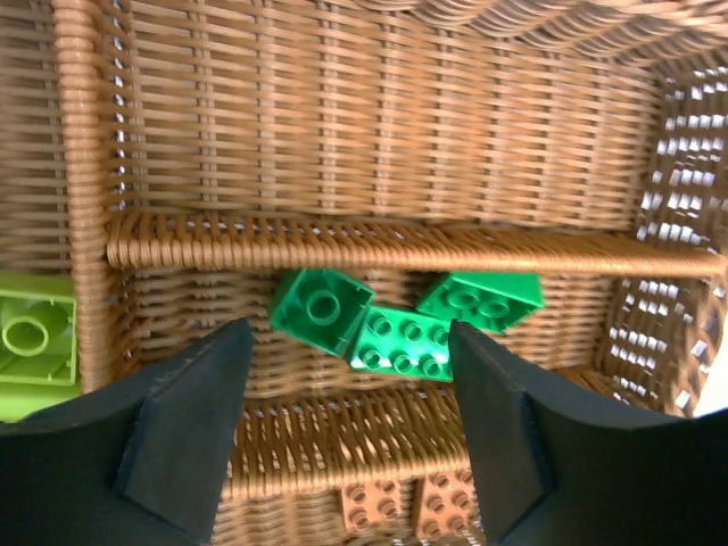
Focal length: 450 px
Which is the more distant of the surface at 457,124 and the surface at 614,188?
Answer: surface at 614,188
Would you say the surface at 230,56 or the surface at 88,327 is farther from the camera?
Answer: surface at 230,56
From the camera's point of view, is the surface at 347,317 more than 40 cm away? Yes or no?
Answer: No.
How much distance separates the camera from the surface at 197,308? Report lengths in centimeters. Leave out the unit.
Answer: 18.6
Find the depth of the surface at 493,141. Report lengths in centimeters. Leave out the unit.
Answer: 20.6
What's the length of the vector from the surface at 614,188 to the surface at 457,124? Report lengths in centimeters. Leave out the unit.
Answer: 10.2
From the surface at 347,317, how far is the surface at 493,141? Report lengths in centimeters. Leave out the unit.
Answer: 10.6
